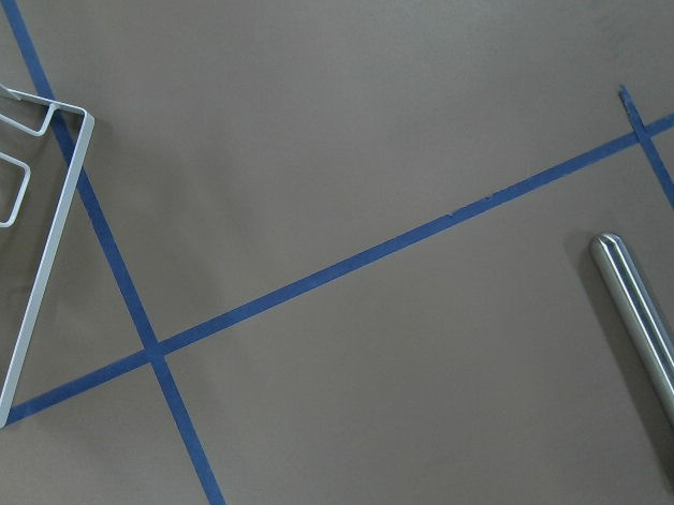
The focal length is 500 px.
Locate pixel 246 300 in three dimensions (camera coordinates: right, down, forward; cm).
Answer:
(-6.5, 3.5, 35.7)

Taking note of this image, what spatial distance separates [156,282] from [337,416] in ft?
0.53

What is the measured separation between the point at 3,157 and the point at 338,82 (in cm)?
23.4

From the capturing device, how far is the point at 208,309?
1.163 ft

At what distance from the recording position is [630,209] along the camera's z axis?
0.38m

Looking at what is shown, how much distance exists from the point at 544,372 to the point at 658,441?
99 mm

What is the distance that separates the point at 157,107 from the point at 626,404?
0.41 meters

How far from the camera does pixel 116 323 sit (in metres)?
0.35

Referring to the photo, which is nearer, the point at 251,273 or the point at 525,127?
the point at 251,273

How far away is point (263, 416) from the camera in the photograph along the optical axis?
1.147ft

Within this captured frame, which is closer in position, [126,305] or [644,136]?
[126,305]

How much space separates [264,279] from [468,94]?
0.685ft

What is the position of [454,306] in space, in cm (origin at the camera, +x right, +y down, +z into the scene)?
(8.6, 3.9, 36.6)

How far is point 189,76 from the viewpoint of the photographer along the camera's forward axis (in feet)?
1.21

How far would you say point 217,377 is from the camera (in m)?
0.35

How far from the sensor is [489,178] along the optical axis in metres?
0.38

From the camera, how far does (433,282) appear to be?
36.7cm

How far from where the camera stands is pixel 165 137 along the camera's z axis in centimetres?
36.4

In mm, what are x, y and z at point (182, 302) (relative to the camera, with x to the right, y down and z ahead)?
(-109, 36, 354)

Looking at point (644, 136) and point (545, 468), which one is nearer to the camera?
point (545, 468)

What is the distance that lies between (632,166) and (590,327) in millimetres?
130
